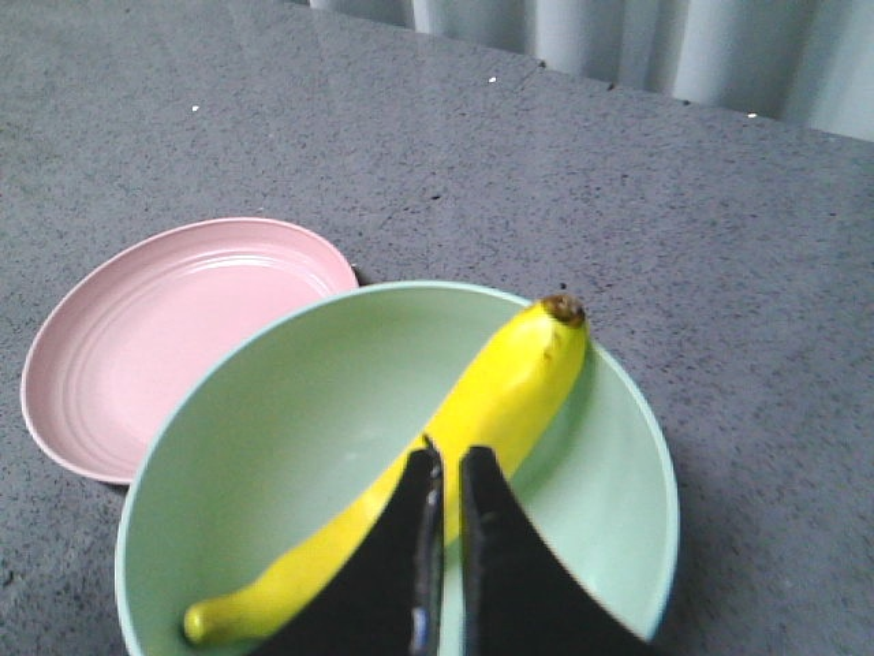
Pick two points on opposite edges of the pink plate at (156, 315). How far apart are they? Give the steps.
Real size ≈ 19.2 cm
Opposite edges: (37, 441), (288, 223)
Size in pixels = √((288 − 37)² + (441 − 223)²) = 332 px
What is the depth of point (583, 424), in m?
0.28
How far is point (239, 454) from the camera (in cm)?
30.1
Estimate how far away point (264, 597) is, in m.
0.26
